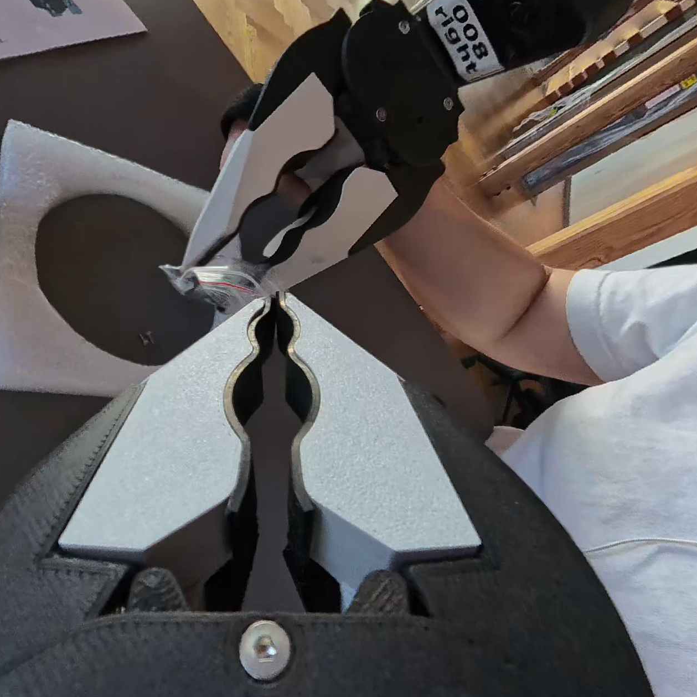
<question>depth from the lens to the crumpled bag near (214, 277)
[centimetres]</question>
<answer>17.4 centimetres</answer>
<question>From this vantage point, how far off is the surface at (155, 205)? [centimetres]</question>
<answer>22.1 centimetres</answer>
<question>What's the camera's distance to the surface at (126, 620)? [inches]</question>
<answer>2.0 inches</answer>
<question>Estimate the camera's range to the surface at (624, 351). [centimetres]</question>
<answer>37.5 centimetres</answer>
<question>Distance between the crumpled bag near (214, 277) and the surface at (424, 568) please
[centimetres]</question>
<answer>14.0 centimetres</answer>
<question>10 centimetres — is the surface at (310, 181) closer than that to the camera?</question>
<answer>no</answer>
